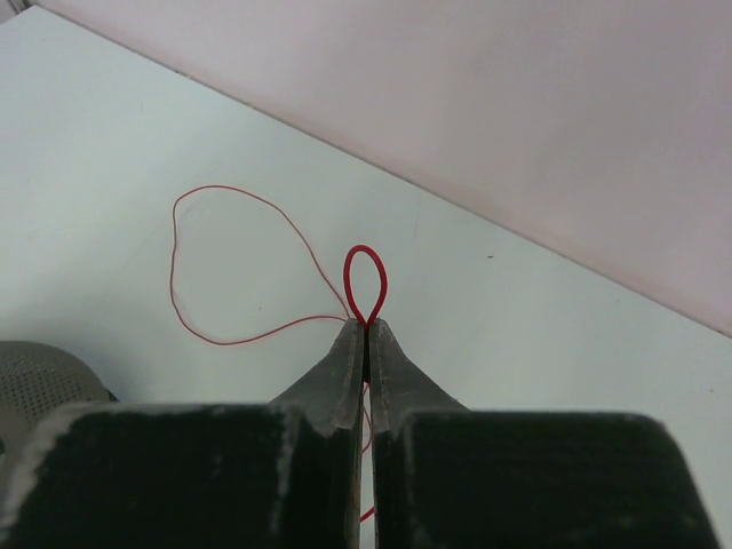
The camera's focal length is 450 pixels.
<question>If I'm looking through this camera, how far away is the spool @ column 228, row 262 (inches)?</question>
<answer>19.6</answer>
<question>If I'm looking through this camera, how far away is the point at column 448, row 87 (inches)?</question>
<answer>17.5</answer>
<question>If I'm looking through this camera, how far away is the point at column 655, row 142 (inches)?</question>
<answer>15.2</answer>
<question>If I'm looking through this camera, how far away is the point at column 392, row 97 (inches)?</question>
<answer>19.2</answer>
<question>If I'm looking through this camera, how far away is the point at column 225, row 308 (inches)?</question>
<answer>18.6</answer>
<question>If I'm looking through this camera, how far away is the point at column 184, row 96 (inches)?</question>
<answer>24.0</answer>
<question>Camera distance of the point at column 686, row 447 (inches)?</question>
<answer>17.2</answer>
